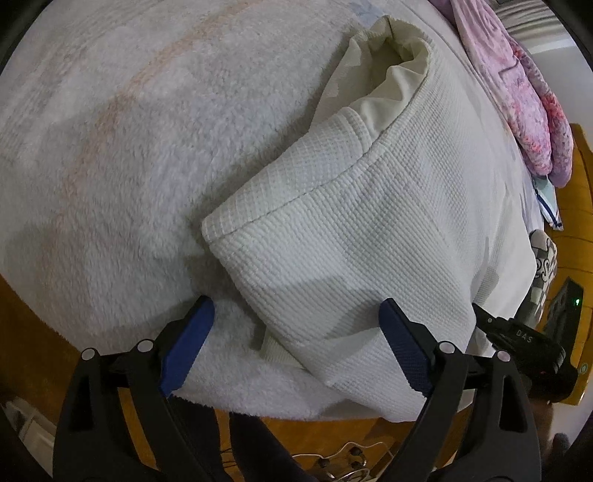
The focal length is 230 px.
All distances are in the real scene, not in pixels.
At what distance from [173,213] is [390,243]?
0.360 ft

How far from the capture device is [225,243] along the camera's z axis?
0.09 meters

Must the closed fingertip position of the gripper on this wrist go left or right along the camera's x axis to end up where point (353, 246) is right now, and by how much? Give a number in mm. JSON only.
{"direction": "right", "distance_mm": 27}

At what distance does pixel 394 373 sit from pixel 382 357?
0.02 metres

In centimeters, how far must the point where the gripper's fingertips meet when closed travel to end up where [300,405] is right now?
8.6

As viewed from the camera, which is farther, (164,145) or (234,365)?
(234,365)

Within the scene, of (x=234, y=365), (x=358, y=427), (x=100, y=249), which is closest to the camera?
(x=100, y=249)

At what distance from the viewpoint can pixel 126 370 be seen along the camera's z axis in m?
0.05

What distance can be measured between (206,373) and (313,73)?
0.20 m

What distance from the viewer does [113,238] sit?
8.8 centimetres

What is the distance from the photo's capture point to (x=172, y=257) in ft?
0.34

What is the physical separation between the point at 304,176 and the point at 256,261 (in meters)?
0.04

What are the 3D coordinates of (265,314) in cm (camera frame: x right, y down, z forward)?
(-1.4, 3.4, 10.0)

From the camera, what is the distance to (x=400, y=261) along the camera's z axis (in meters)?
0.11

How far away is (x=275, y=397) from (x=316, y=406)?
3.9 cm

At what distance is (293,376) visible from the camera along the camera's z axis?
0.436 feet

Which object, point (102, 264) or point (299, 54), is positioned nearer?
point (102, 264)

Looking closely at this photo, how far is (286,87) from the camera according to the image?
0.393ft

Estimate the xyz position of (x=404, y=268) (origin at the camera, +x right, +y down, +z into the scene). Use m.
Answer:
(0.059, 0.016, 0.116)

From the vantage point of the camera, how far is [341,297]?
0.11 meters

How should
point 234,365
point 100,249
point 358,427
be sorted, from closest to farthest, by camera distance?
point 100,249 → point 234,365 → point 358,427

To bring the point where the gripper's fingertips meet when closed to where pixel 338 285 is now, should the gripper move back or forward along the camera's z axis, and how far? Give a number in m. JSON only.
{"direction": "back", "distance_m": 0.024}

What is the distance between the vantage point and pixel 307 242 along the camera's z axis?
3.82 inches

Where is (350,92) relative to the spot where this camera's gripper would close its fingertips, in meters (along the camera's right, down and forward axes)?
(0.038, -0.137, 0.002)

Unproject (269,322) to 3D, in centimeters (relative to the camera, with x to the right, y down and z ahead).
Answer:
(-1.3, 3.9, 10.2)

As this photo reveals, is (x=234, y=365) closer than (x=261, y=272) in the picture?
No

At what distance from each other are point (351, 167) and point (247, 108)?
0.07 meters
